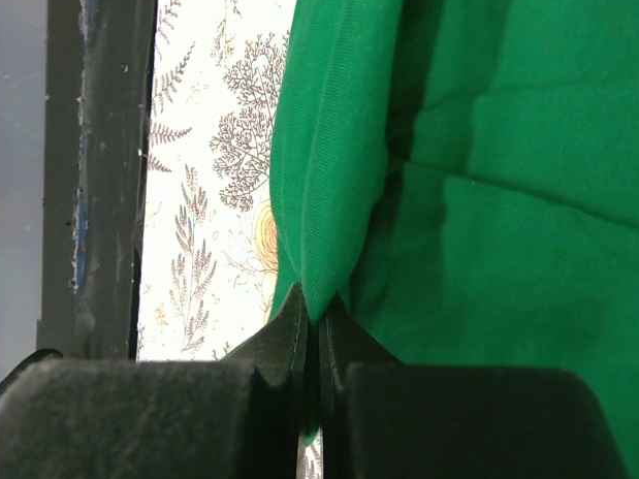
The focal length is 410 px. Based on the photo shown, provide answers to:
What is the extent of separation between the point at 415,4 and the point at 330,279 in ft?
0.315

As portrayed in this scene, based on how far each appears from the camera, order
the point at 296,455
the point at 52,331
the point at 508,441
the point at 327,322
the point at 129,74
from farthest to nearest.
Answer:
the point at 52,331, the point at 129,74, the point at 327,322, the point at 296,455, the point at 508,441

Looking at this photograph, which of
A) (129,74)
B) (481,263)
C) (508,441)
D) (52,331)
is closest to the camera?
(508,441)

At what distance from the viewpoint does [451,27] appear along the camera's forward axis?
0.130 m

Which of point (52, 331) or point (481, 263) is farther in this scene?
point (52, 331)

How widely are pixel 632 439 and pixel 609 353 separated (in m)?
0.025

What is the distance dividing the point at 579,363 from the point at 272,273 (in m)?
0.124

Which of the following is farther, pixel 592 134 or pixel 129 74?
pixel 129 74

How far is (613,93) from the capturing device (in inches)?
4.28

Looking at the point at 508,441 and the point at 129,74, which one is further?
the point at 129,74

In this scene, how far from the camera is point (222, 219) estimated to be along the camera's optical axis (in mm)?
206

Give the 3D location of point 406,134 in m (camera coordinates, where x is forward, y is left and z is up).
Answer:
(0.140, -0.030, 0.036)

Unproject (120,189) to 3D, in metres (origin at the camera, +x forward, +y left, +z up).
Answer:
(0.255, 0.126, 0.032)

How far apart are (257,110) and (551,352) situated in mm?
151

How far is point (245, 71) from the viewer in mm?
189

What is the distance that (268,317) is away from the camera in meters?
0.193

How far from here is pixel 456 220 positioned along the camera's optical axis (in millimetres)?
133

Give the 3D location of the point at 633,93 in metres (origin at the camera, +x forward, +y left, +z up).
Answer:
(0.106, -0.083, 0.039)

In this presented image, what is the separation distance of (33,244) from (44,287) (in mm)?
38

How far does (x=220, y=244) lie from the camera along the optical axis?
20.8 centimetres

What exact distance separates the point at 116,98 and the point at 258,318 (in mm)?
167

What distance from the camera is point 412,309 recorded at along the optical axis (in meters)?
0.144

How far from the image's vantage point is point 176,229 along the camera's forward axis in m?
0.227
